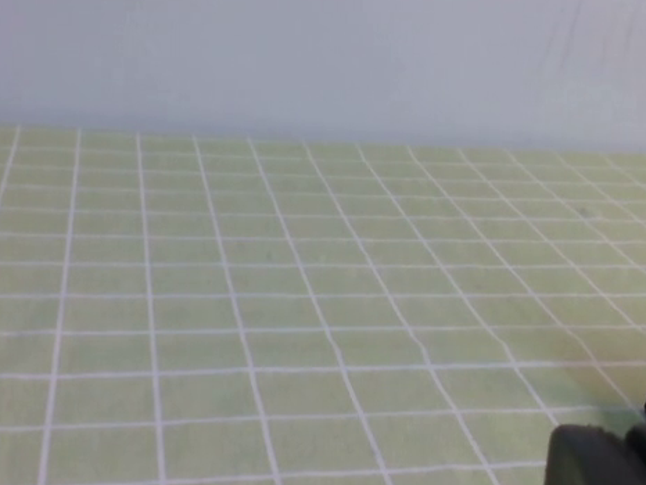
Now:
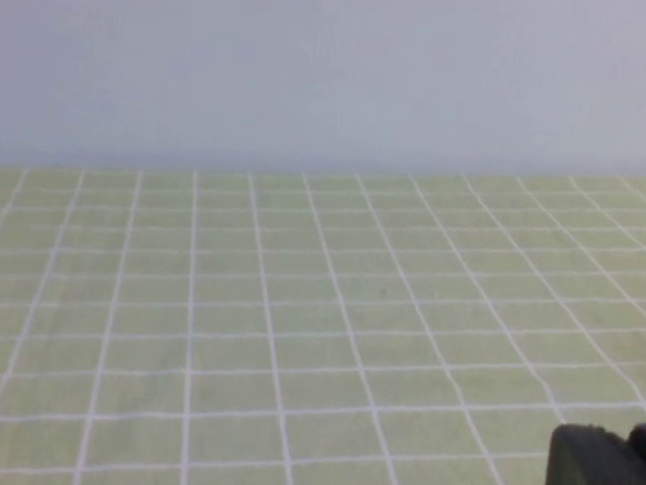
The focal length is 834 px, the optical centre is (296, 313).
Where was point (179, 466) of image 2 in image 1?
[42, 428]
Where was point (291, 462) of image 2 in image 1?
[163, 423]
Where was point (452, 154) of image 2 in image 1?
[344, 122]
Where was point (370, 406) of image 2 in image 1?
[248, 367]
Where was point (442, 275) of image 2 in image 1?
[329, 240]
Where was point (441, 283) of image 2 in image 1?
[327, 248]
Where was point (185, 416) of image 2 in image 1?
[51, 377]
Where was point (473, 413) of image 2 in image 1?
[351, 374]
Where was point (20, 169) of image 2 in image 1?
out of view
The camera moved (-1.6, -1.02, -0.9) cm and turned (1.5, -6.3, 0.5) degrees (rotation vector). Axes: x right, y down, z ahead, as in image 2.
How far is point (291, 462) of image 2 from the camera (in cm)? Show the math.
In image 1: (163, 423)
Lens distortion: small
With the camera's turn undone = (163, 423) rotated by (-1.5, 6.3, -0.5) degrees = (257, 445)
Parallax in x = 257 - 291 = -34 px
Pixels from centre = 257 - 296 = -39 px
Depth = (focal length × move right - pixels from centre × move ahead) / parallax = (834 × (-1.6) - (-39) × (-0.9)) / (-34) = (-1334.4 - 35.1) / (-34) = -1369.5 / (-34) = 40.3 cm
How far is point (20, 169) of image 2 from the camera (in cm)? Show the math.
In image 1: out of view, so can't triangulate
Estimated depth ≈ 74.6 cm
